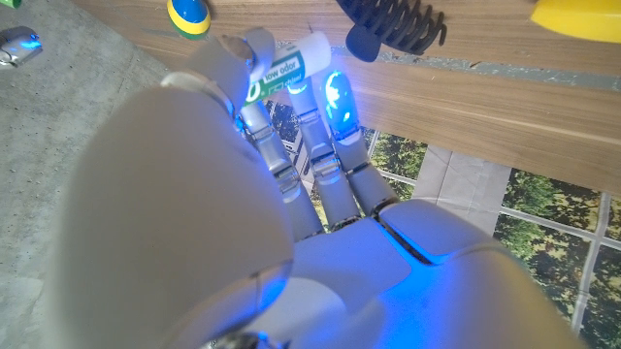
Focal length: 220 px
Input: i need the depth for the point at (455,155)
Measure in inches. Roughly is fine. Format: JSON
Output: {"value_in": 18}
Input: How much distance separates the camera from the point at (432,82) (inches)? Roughly is fine. Format: JSON
Output: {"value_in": 11}
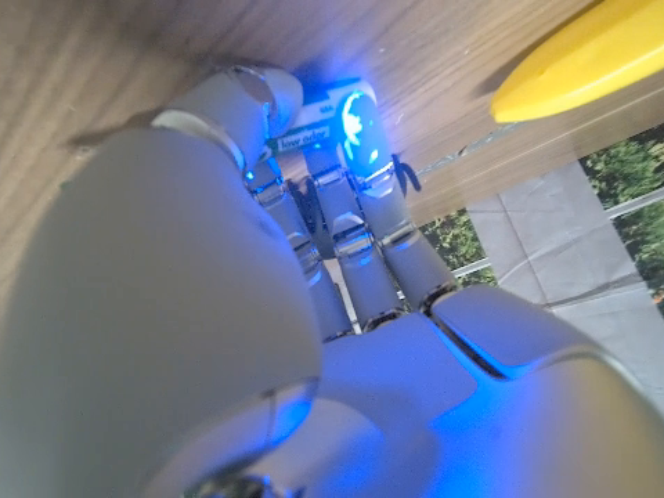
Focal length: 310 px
Input: i need the depth for the point at (484,248)
Measure in inches. Roughly is fine. Format: JSON
Output: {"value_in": 20}
Input: How much distance separates the camera from the point at (609,334) (inches)? Roughly is fine. Format: JSON
Output: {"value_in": 17}
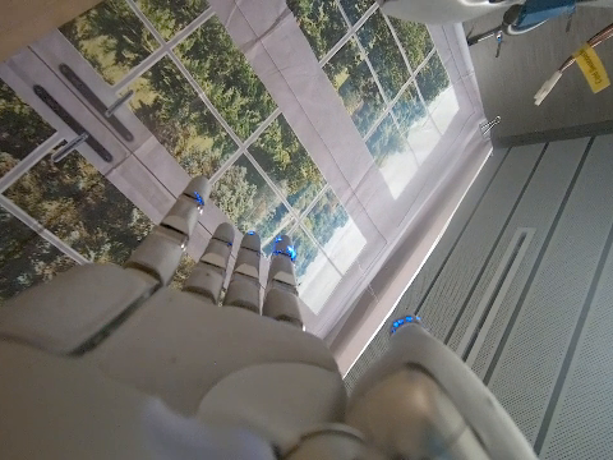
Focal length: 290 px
Input: i need the depth for the point at (416,170)
Measure in inches. Roughly is fine. Format: JSON
Output: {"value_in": 36}
Input: How much distance separates the camera from the point at (4,106) (inches)? Roughly is fine. Format: JSON
Output: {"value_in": 14}
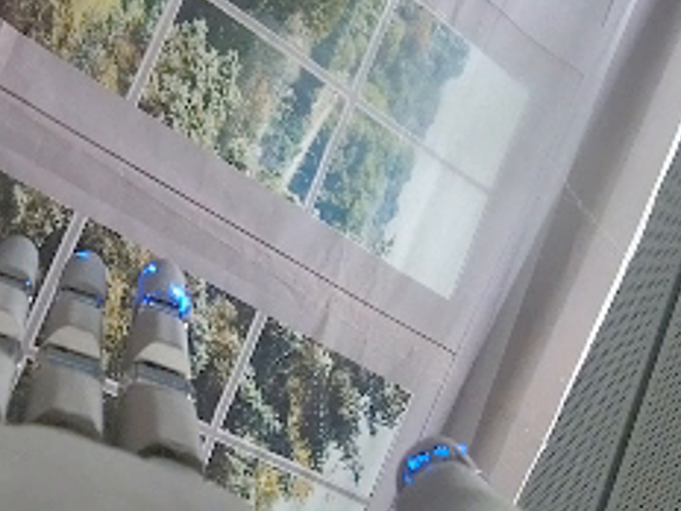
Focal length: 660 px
Input: i need the depth for the point at (562,45)
Measure in inches. Roughly is fine. Format: JSON
Output: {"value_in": 33}
Input: How much distance separates the camera from the point at (71,83) (inches)? Roughly is fine. Format: JSON
Output: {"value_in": 20}
